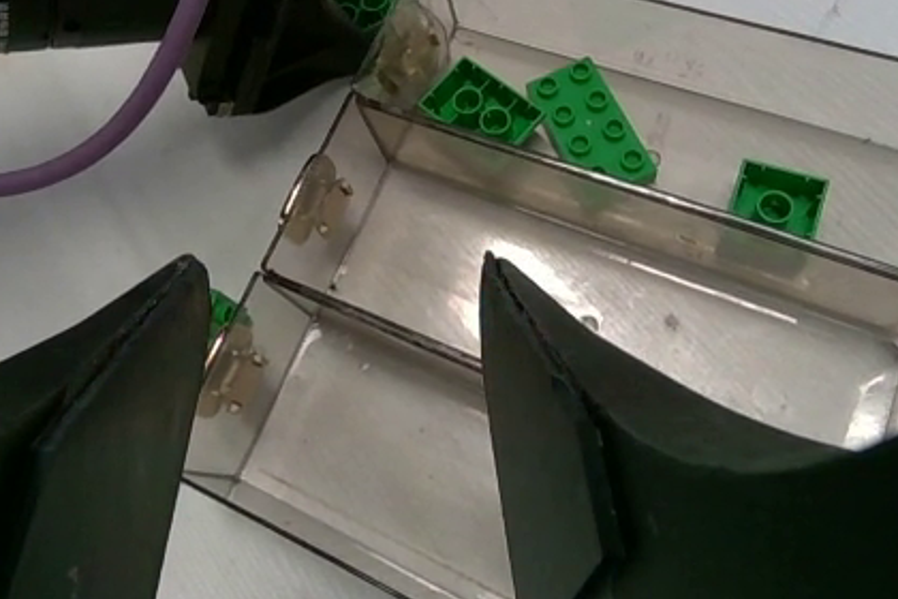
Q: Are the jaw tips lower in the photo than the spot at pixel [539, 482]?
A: No
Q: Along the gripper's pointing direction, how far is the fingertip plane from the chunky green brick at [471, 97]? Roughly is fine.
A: About 18 cm
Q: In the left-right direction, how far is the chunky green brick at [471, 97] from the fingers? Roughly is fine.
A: 5 cm right
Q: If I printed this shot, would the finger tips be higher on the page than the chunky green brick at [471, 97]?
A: No
